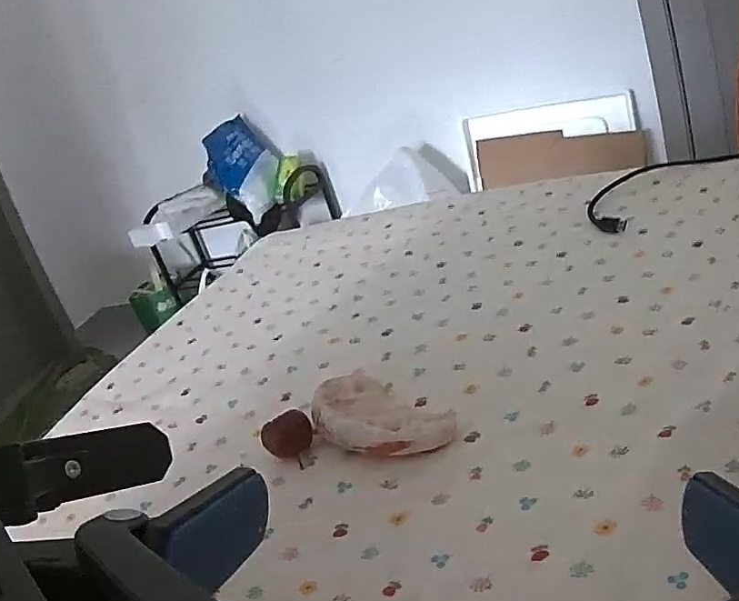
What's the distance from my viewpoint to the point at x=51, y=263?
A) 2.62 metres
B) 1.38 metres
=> A)
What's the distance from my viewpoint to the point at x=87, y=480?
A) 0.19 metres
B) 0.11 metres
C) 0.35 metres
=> A)
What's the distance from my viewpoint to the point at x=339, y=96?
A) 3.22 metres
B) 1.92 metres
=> B)
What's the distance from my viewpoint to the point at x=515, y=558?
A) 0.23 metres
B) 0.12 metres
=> A)
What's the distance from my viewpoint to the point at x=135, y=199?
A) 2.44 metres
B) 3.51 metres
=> A)
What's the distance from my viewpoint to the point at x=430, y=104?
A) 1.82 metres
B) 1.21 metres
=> A)
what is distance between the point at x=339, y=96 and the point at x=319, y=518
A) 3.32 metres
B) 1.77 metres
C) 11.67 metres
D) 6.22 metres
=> B)
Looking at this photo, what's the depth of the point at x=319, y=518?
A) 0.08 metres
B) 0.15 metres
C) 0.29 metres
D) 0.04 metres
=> C)
